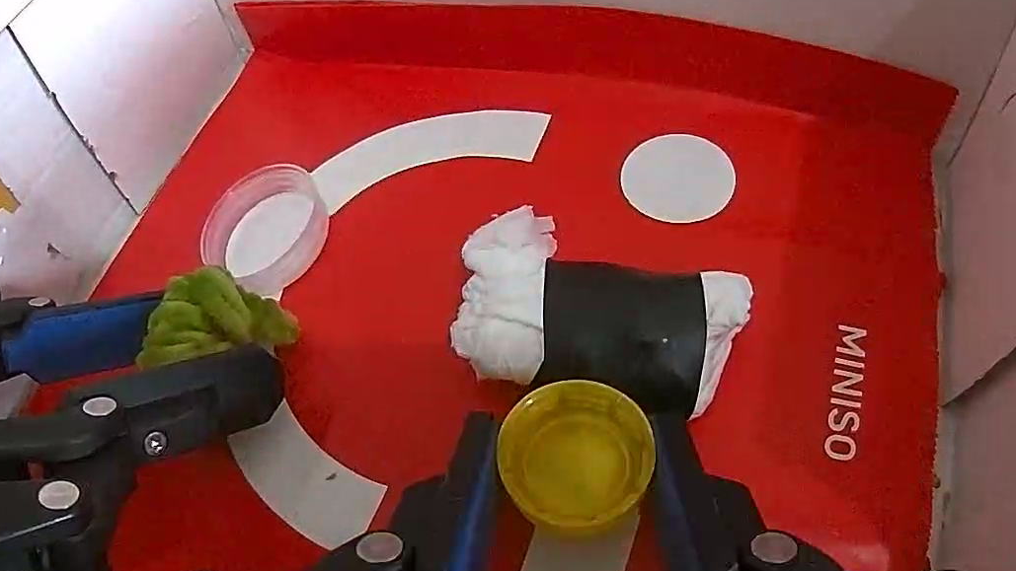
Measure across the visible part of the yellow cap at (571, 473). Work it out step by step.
True span ≈ 3.2 cm
Edge pixels: (556, 538), (593, 381)
Apparent span = √((593 − 556)² + (538 − 381)²) = 161 px
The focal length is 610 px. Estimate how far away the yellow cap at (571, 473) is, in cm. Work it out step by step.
Distance = focal length × true span / apparent span = 610 × 3.2 / 161 = 12.1 cm
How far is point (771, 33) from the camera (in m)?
0.157
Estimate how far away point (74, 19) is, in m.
0.137
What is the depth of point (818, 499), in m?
0.117
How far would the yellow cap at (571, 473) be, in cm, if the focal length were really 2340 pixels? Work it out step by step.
Distance = focal length × true span / apparent span = 2340 × 3.2 / 161 = 46.5 cm
